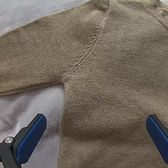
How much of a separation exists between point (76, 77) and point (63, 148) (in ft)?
0.380

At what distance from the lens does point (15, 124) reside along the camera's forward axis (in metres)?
0.189

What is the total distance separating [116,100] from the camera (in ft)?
0.556

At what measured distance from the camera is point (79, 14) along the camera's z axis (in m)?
0.198

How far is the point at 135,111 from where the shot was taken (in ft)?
0.537

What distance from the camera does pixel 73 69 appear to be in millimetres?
183

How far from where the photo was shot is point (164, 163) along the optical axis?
14.3cm

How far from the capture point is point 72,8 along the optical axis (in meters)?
0.205

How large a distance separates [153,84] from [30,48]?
22.4 centimetres

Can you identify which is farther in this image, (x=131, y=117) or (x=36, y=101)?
(x=36, y=101)

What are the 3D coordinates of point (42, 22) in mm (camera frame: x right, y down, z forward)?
(-86, -122, 207)

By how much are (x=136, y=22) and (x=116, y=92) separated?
13.4cm

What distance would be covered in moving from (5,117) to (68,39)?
0.620 ft

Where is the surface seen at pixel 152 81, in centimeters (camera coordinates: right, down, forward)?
(10.9, -0.3, 16.8)

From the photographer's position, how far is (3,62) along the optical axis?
20.4 centimetres

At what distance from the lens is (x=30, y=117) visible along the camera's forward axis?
187 millimetres

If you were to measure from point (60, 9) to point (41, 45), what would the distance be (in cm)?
9.1

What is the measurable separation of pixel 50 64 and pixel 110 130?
13.9cm

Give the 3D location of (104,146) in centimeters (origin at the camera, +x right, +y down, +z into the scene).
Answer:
(2.9, 9.6, 16.4)
